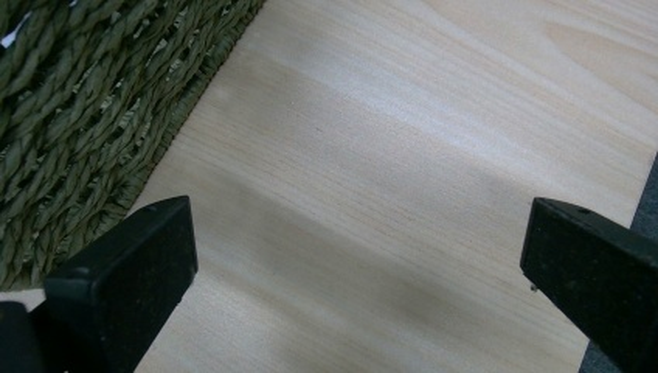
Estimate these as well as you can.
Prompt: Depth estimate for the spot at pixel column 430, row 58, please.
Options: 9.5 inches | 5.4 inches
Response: 5.4 inches

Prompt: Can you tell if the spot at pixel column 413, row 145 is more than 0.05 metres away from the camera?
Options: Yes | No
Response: Yes

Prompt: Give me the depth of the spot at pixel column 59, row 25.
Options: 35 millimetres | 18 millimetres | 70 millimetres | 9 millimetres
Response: 70 millimetres

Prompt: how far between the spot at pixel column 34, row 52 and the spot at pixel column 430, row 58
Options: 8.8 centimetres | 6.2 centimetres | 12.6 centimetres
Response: 12.6 centimetres

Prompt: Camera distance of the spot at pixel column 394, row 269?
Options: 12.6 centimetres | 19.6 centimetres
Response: 12.6 centimetres

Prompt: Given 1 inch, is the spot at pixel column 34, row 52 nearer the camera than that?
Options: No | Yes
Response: No

